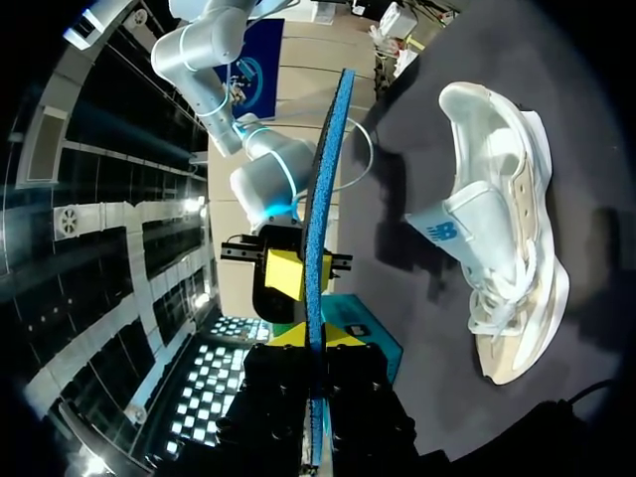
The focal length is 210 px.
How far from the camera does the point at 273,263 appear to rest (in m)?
0.137

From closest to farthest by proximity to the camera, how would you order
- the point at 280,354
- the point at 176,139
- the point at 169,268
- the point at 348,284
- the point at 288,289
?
the point at 280,354, the point at 288,289, the point at 348,284, the point at 176,139, the point at 169,268

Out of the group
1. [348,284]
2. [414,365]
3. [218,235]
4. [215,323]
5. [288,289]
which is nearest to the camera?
[288,289]

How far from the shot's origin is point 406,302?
1.281 feet

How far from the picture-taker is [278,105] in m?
1.765

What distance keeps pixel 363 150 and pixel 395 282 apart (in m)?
0.453

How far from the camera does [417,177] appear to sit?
1.191ft

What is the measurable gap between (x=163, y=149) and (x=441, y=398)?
668.8 cm

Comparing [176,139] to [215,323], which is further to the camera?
[215,323]

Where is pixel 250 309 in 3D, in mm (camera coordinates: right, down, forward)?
(-848, 854, 2541)

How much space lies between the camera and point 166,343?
193.51 inches

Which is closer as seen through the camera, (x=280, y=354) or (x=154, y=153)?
(x=280, y=354)

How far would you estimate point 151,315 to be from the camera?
445.0cm

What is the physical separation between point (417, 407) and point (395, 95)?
704 millimetres

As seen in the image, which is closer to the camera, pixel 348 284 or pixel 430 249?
pixel 430 249

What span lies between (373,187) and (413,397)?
553mm

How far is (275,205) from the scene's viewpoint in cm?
36.8

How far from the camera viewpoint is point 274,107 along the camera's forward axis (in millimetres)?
1592

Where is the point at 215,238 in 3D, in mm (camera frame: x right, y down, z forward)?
(-1166, -54, 2227)

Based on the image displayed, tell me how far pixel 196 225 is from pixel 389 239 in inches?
306.25

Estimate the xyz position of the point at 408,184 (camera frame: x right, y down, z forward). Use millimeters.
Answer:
(193, -124, 397)

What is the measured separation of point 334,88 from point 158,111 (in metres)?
5.041

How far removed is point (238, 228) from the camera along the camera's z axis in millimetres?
2229
